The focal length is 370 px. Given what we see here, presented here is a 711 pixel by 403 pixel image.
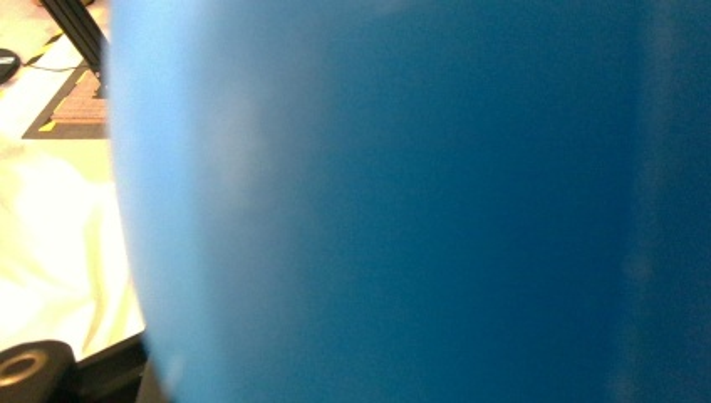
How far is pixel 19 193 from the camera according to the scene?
12.97 inches

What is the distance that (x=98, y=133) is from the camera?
4.316 ft

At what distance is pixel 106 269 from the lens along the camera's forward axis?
0.31 metres

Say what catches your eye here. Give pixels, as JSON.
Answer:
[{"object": "blue bottle wall", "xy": [420, 202]}]

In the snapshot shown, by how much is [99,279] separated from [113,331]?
0.04m

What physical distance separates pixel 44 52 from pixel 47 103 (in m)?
0.43

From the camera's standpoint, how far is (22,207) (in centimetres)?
31.9

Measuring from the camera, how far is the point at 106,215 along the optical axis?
0.33 m

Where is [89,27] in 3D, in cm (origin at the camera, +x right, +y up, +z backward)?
(-93.8, 61.2, -127.9)

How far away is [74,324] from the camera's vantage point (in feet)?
0.91

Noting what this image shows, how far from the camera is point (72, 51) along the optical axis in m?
1.67

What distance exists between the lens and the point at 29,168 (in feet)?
1.15

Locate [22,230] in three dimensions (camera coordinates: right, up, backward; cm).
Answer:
(-27.7, -2.5, -30.1)

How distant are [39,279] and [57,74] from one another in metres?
1.76

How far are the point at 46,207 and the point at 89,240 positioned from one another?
0.183 ft
